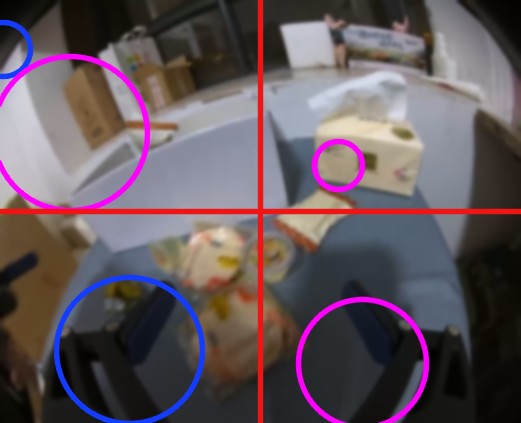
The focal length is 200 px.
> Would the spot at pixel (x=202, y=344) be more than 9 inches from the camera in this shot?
no
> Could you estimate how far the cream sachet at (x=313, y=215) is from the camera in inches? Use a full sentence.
The camera is separated from the cream sachet at (x=313, y=215) by 7.9 inches.
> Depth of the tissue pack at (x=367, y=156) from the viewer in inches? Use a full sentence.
The estimated depth of the tissue pack at (x=367, y=156) from the camera is 7.7 inches.
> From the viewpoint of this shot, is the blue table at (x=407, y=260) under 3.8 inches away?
no
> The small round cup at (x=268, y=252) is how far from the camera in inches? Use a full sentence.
Looking through the camera, the small round cup at (x=268, y=252) is about 6.6 inches away.
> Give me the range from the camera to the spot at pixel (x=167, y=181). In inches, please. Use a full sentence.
Measured from the camera, the spot at pixel (x=167, y=181) is 7.7 inches away.
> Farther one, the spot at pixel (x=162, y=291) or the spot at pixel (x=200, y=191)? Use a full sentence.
In terms of distance to the camera, between the spot at pixel (x=162, y=291) and the spot at pixel (x=200, y=191) the larger belongs to the spot at pixel (x=200, y=191).
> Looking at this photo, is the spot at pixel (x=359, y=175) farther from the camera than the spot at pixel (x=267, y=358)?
yes
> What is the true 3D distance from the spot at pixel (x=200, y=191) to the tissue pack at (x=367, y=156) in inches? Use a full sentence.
The straight-line distance between the spot at pixel (x=200, y=191) and the tissue pack at (x=367, y=156) is 7.7 inches.
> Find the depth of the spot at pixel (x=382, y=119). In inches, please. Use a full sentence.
The spot at pixel (x=382, y=119) appears at a camera distance of 7.2 inches.
